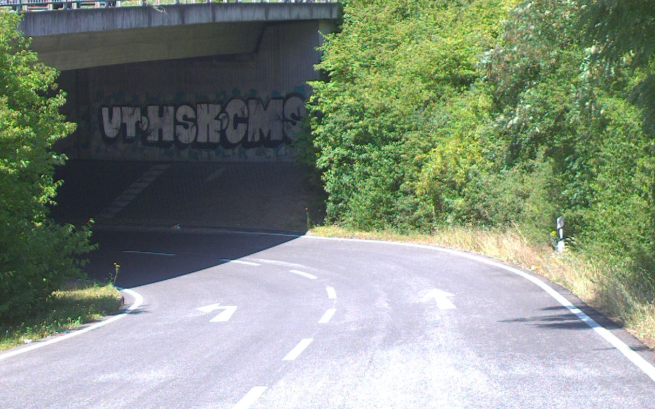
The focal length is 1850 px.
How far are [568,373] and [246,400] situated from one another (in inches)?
128

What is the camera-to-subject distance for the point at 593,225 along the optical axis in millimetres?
33353

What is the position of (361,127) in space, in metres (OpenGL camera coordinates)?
(0.94, 2.12, -51.68)

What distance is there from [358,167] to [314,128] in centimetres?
255

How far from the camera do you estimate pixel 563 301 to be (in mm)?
26314

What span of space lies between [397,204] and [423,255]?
359 inches

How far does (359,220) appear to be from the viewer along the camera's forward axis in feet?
174

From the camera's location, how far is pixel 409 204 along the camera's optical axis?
49.2 meters

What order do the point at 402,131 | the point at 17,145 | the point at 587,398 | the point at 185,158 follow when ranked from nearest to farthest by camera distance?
the point at 587,398
the point at 17,145
the point at 402,131
the point at 185,158

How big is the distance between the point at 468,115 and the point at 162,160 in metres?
17.0

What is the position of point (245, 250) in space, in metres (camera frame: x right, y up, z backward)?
(-2.09, -1.18, -47.09)

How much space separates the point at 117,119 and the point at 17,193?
38769 mm

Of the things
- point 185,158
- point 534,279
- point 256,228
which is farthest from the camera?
point 185,158

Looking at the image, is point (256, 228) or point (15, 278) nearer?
point (15, 278)

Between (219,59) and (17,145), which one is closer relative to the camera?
(17,145)

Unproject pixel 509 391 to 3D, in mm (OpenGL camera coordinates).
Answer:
(1476, -1508, -15004)

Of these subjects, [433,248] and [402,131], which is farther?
[402,131]

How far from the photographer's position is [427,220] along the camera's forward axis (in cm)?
4826

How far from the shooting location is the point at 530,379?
1602cm

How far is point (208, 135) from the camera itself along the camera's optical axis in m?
62.5

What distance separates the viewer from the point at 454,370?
1711cm

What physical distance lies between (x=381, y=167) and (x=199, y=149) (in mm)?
13911

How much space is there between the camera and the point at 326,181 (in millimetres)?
55631
